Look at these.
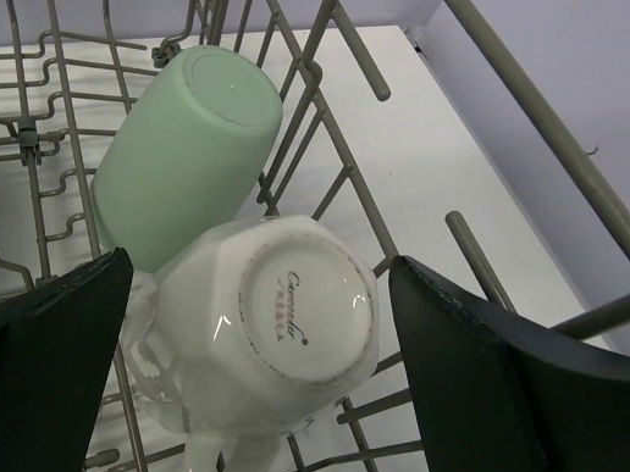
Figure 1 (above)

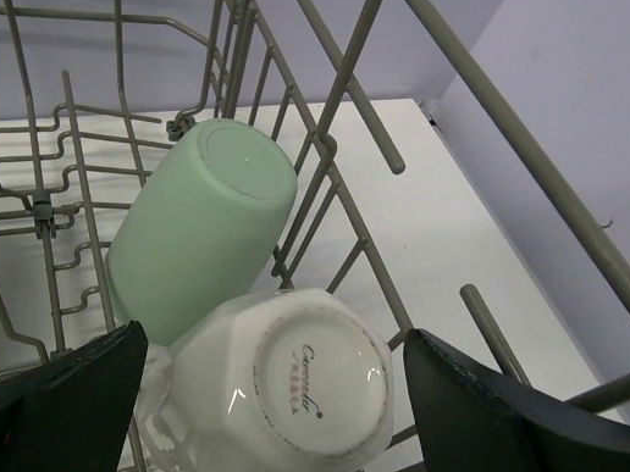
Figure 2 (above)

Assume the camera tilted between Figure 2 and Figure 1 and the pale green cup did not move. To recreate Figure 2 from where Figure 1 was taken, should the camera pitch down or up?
up
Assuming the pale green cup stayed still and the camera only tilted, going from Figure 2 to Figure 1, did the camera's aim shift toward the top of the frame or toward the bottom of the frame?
toward the bottom of the frame
